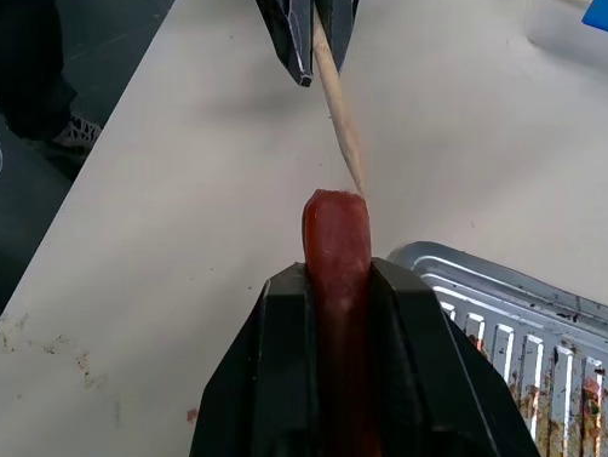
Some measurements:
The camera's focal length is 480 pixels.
**Question:** Could you estimate how far point (207, 98) is from the camera?
(A) 8.7 in
(B) 5.4 in
**Answer:** (A)

**Question:** What's the range from the camera to point (493, 422)?
(A) 4.5 in
(B) 2.3 in
**Answer:** (B)

**Question:** From where this photo was taken, how far away is point (195, 28)?
(A) 15.5 in
(B) 9.6 in
**Answer:** (B)

**Question:** Which has more distance from the camera: point (388, 395) or point (504, 312)?
(A) point (504, 312)
(B) point (388, 395)
**Answer:** (A)

**Question:** Which would the camera see as farther away: point (11, 194) or point (92, 358)?
(A) point (92, 358)
(B) point (11, 194)
**Answer:** (B)

**Question:** how far is point (195, 28) from point (388, 395) in real life
(A) 8.8 in
(B) 14.9 in
(C) 5.2 in
**Answer:** (A)

